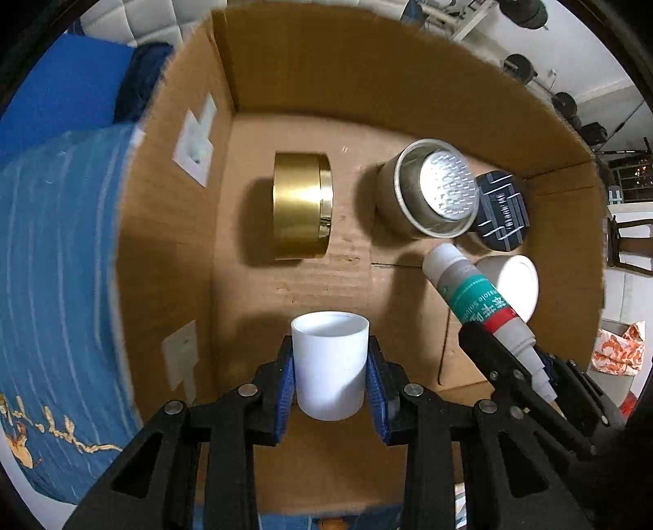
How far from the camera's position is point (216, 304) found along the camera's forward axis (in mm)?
170

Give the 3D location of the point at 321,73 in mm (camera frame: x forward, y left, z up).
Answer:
(121, 3, 129)

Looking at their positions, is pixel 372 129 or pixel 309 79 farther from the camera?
pixel 372 129

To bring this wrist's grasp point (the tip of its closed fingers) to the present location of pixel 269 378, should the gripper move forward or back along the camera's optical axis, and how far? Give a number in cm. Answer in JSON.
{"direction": "back", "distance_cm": 4.4}

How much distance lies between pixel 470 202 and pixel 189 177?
0.563 feet

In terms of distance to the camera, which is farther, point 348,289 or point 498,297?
point 348,289

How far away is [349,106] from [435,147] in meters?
0.071

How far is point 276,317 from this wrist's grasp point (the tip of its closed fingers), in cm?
5.9

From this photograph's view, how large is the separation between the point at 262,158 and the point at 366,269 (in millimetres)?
113

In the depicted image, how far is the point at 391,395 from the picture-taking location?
7.6 cm

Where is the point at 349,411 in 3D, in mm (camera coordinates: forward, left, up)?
(101, -10, -61)

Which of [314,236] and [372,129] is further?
[372,129]

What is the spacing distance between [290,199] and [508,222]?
0.633 ft

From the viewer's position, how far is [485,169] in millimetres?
198

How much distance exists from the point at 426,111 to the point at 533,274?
6.84 inches

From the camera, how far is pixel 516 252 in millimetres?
215

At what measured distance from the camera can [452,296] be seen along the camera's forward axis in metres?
0.150

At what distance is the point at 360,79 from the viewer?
4.88 inches

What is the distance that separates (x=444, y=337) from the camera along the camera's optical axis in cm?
20.7

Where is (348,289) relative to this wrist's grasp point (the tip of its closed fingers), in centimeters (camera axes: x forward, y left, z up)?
(5.3, -1.7, 2.5)

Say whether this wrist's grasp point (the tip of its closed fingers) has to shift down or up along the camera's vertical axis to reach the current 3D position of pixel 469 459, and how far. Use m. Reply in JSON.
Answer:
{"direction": "down", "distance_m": 0.021}

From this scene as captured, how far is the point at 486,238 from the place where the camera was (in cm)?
18.1

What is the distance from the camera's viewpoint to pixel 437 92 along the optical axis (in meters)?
0.123

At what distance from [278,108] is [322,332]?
164mm

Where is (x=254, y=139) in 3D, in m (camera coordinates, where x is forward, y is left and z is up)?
(0.162, 0.054, 0.102)
